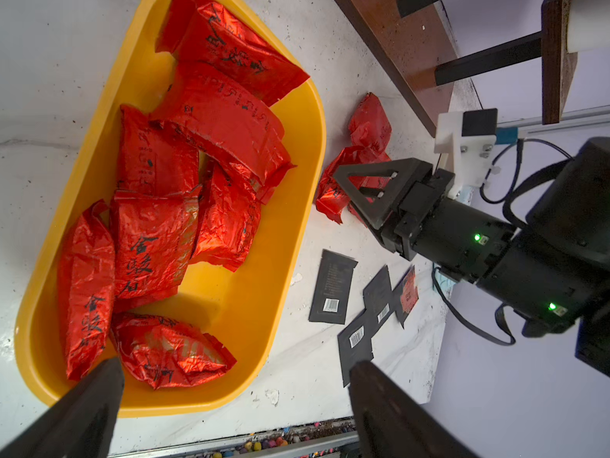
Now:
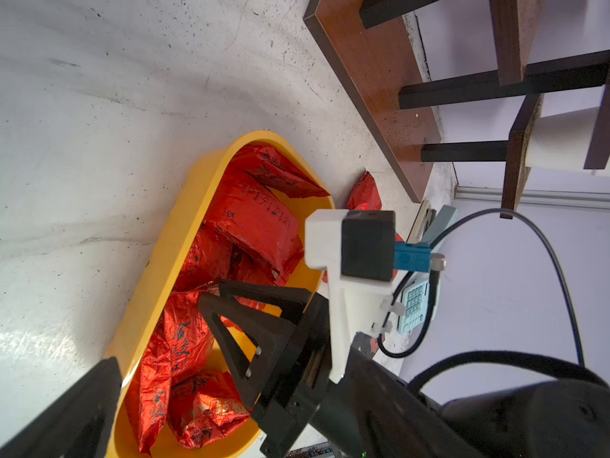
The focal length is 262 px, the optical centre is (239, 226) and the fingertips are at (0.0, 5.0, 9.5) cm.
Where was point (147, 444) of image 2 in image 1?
[78, 369]
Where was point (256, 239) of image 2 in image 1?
[225, 138]
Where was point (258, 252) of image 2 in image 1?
[230, 155]
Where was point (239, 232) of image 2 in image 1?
[202, 128]
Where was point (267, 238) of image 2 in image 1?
[240, 138]
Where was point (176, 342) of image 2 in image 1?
[134, 256]
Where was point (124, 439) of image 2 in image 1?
[45, 349]
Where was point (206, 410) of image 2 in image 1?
[170, 349]
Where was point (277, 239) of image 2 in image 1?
[254, 139]
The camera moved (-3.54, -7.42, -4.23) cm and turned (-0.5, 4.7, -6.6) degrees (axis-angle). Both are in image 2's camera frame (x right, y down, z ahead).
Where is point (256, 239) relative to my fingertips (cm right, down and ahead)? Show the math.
Match in image 1: (225, 138)
Lens distortion: small
Corrected for the turn = (225, 138) rotated by (0.5, -4.7, 6.6) degrees = (214, 133)
Parallax in y = 133 - 239 = -106 px
Pixels from centre = 133 - 226 = -93 px
Depth = (focal length × move down - pixels from centre × move ahead) / parallax = (262 × (-7.42) - (-93) × (-4.23)) / (-106) = (-1944.04 - 393.39) / (-106) = -2337.43 / (-106) = 22.1 cm
Right of the camera = (x - centre x) × depth / focal length = (256 - 239) × 22.1 / 262 = 1.4 cm
Down from the camera = (y - centre y) × depth / focal length = (239 - 226) × 22.1 / 262 = 1.1 cm
From the fingertips = (right, down, depth) - fingertips = (1.4, 1.1, 22.1) - (0.0, 5.0, 9.5) = (1.4, -3.9, 12.6) cm
Between the fingers? no
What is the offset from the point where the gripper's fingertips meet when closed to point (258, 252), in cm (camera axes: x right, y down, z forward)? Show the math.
Match in image 1: (230, 155)
Lens distortion: small
Corrected for the turn = (230, 155) rotated by (0.5, -4.7, 6.6) degrees = (217, 150)
Parallax in y = 150 - 252 = -102 px
Pixels from centre = 150 - 226 = -76 px
Depth = (focal length × move down - pixels from centre × move ahead) / parallax = (262 × (-7.42) - (-76) × (-4.23)) / (-102) = (-1944.04 - 321.48) / (-102) = -2265.52 / (-102) = 22.2 cm
Right of the camera = (x - centre x) × depth / focal length = (258 - 239) × 22.2 / 262 = 1.6 cm
Down from the camera = (y - centre y) × depth / focal length = (252 - 226) × 22.2 / 262 = 2.2 cm
From the fingertips = (right, down, depth) - fingertips = (1.6, 2.2, 22.2) - (0.0, 5.0, 9.5) = (1.6, -2.8, 12.7) cm
Between the fingers? no
